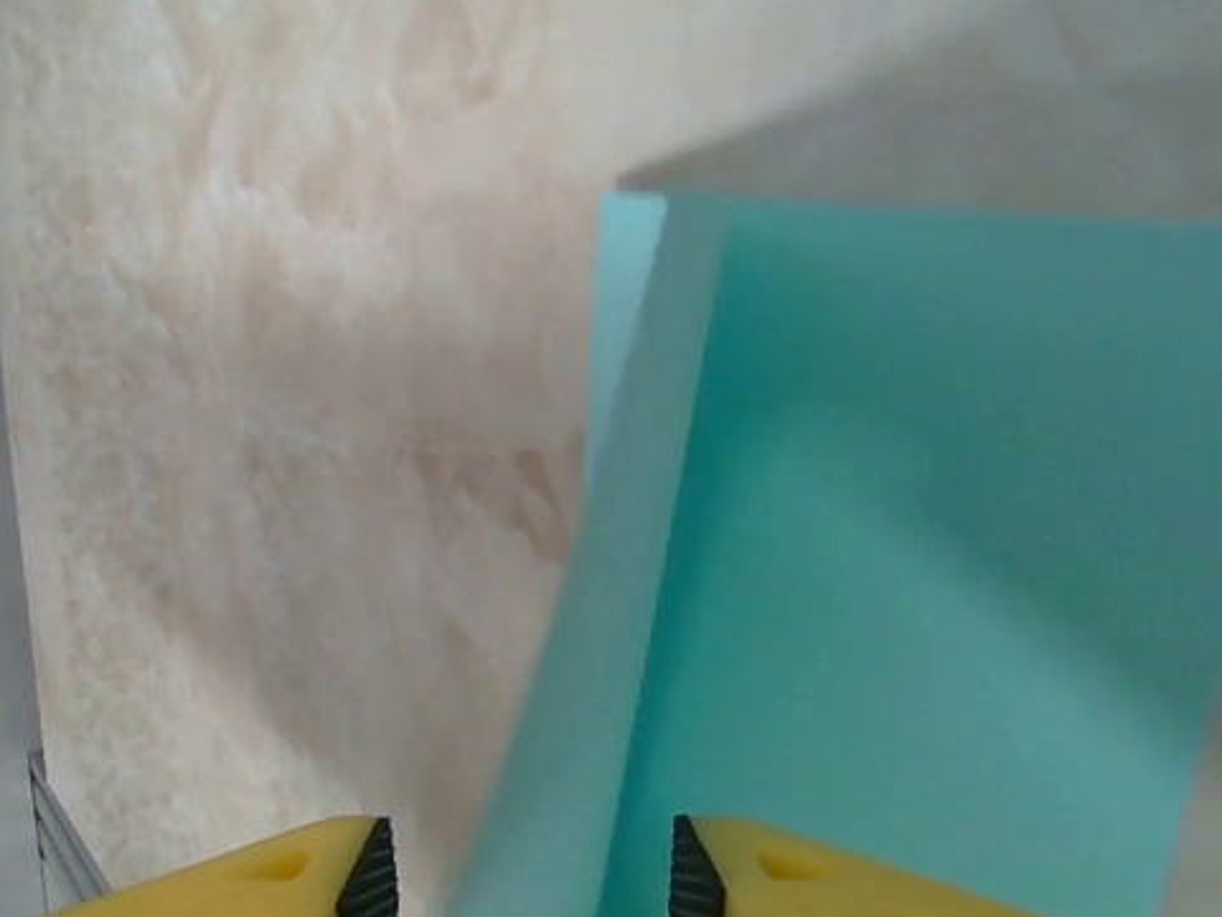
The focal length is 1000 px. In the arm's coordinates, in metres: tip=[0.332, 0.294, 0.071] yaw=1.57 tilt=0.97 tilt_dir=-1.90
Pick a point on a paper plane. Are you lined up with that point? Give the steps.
Paper plane: at (936, 577)
Where the gripper would land if lowered vertically: (910, 709)
Error right in the picture ≈ 0.002 m
Error up in the picture ≈ 0.018 m
Picture right, in the arm's axes = (cos(yaw), sin(yaw)) = (cos(1.57), sin(1.57)) = (0.001, 1.000)
Picture up, in the arm's axes = (-sin(yaw), cos(yaw)) = (-1.000, 0.001)
Move = error right × picture right + error up × picture up = 0.002 × (0.001, 1.000) + 0.018 × (-1.000, 0.001) = (-0.018, 0.002) m
Goal = tip + move = (0.332, 0.294) + (-0.018, 0.002) = (0.314, 0.296) m
Distance to move = √((-0.018)² + 0.002²) = 0.018 m
Lined up (within 0.02 m)? 0.018 < 0.02, so yes
